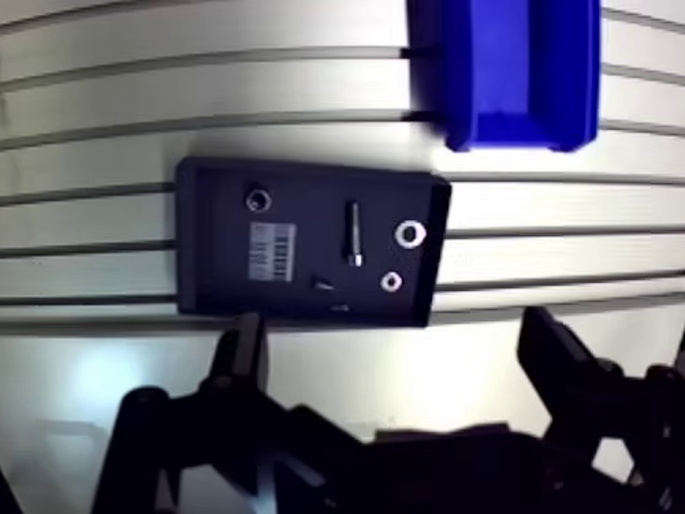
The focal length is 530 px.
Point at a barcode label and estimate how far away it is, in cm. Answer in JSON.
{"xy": [272, 250], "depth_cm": 42.8}
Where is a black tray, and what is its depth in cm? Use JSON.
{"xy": [208, 205], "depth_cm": 41.3}
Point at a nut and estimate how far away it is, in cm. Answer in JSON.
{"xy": [259, 200], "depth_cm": 40.8}
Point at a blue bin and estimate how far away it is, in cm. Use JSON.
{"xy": [516, 134], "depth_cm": 37.4}
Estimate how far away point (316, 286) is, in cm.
43.7
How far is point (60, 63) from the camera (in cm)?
36.8
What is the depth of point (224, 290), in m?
0.44
